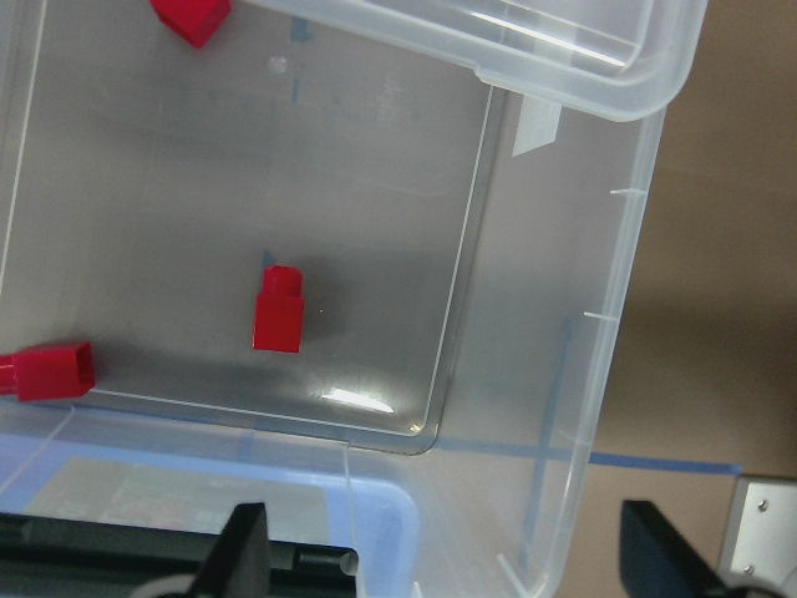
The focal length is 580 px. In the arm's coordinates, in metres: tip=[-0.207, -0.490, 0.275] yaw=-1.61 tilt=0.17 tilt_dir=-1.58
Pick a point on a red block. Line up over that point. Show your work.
Red block: at (280, 304)
Going straight down, the gripper lands at: (356, 342)
Gap right in the picture ≈ -0.053 m
Gap up in the picture ≈ 0.033 m
Picture right, in the arm's axes = (cos(yaw), sin(yaw)) = (cos(-1.61), sin(-1.61)) = (-0.039, -0.999)
Picture up, in the arm's axes = (-sin(yaw), cos(yaw)) = (0.999, -0.039)
Move = gap right · picture right + gap up · picture up = -0.053 · (-0.039, -0.999) + 0.033 · (0.999, -0.039) = (0.035, 0.052) m
Target = tip + move = (-0.207, -0.490) + (0.035, 0.052) = (-0.172, -0.438) m
Length of the move = √(0.035² + 0.052²) = 0.063 m
Already lined up (within 0.02 m)? 0.063 ≥ 0.02, so no
